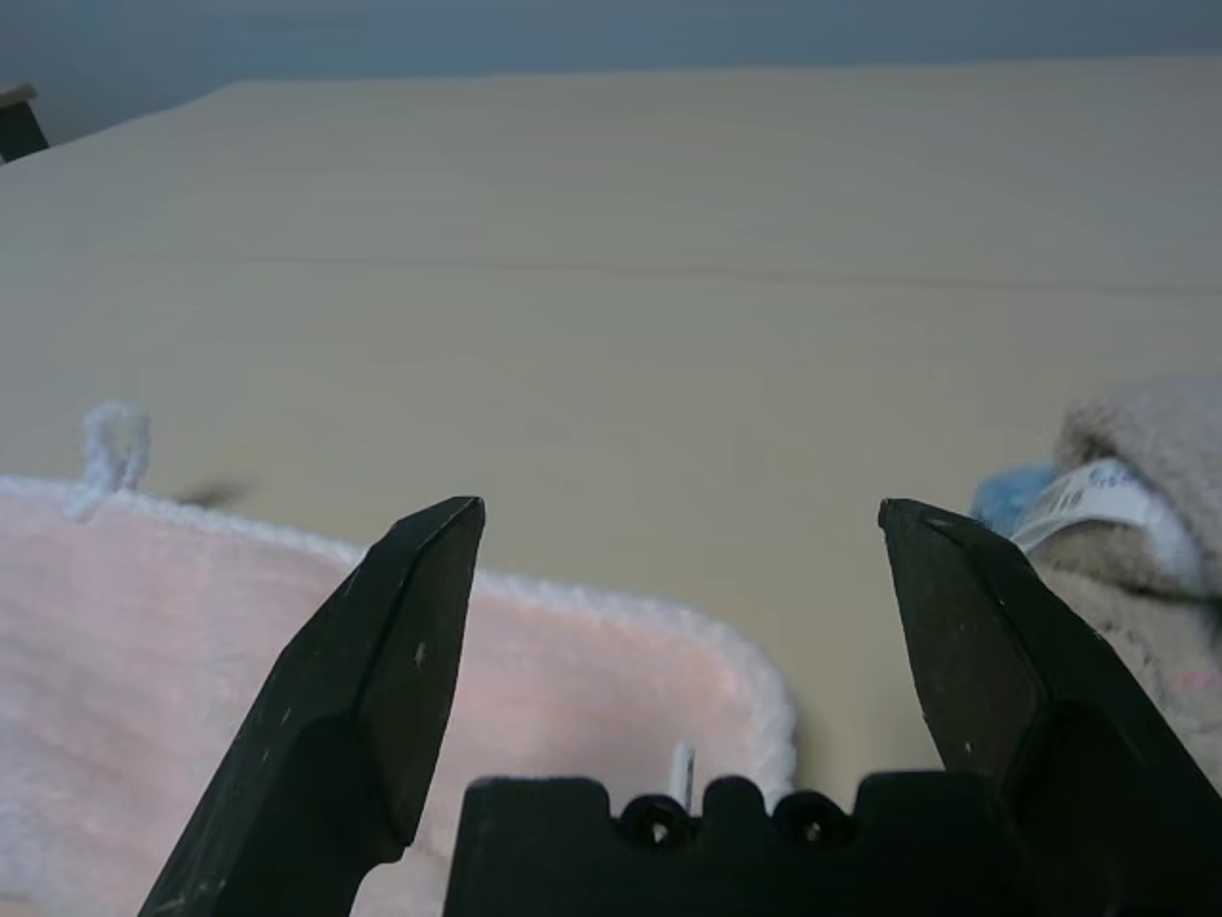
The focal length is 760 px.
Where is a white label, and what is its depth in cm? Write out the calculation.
Position in the image: (1100, 491)
Edges: (1025, 514), (1146, 487)
Span in the image = √((1146 − 1025)² + (514 − 487)²) = 124 px
Real span ≈ 2.6 cm
Distance = focal length × real span / span in the image = 760 × 2.6 / 124 = 15.9 cm
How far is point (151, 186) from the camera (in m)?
0.674
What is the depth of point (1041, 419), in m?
0.295
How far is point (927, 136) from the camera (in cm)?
64.0
